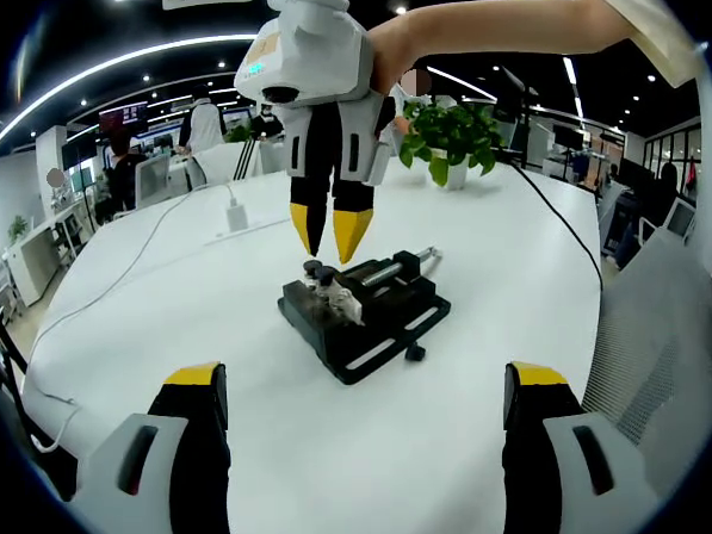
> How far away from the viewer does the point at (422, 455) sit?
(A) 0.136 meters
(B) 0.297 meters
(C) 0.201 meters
A
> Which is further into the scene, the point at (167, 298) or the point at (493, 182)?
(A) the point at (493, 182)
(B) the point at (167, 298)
A
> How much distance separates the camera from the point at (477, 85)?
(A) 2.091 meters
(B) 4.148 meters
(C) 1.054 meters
B
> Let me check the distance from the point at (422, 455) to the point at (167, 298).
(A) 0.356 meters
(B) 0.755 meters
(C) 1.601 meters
A
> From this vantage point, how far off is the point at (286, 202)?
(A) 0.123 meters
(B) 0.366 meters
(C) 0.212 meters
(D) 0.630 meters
D
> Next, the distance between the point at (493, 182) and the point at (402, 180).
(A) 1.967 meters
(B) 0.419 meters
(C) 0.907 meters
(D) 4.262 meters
B
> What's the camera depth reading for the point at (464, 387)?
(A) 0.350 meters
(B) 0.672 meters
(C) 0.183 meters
C
